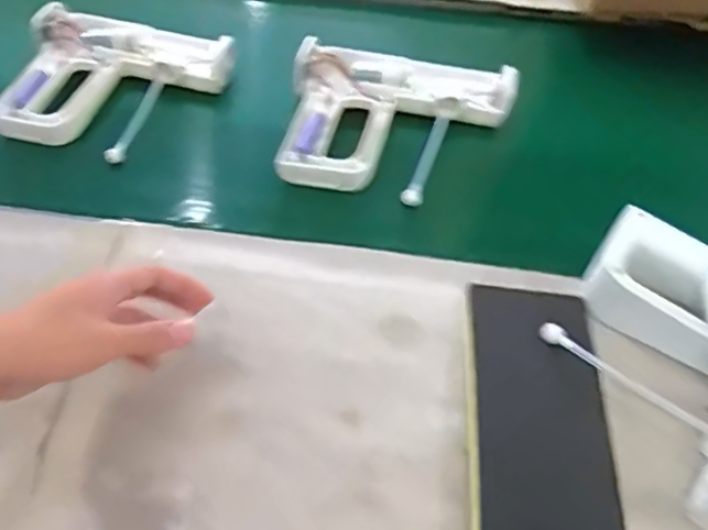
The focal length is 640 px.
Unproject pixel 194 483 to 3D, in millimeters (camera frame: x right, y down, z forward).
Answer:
(-112, 152, 424)

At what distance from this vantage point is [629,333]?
0.541 metres

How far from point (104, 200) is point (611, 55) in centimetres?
66.7

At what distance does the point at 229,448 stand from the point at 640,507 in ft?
0.925

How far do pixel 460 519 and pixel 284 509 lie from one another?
0.388ft

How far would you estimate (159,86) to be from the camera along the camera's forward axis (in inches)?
25.78

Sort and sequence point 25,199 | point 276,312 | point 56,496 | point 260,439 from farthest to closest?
1. point 25,199
2. point 276,312
3. point 260,439
4. point 56,496

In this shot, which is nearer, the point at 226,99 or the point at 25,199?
the point at 25,199

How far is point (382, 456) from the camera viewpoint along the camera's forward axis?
1.516ft

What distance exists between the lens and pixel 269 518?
0.426 m

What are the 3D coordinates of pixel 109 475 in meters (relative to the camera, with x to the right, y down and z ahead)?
(-0.169, 0.145, 0.412)

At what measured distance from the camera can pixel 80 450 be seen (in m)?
0.420

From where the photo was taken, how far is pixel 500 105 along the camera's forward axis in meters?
0.676

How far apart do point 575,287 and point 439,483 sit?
208 millimetres

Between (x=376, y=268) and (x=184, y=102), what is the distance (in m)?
0.286

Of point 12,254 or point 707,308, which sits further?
point 12,254

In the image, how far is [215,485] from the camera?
42.8cm

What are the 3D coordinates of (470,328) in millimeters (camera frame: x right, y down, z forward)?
(87, 51, 520)

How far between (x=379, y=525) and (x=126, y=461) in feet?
0.589

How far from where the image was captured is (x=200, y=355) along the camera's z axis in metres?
0.474

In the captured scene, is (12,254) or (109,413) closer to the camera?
(109,413)

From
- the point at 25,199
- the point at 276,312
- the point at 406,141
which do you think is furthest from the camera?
the point at 406,141

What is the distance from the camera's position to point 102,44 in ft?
2.225
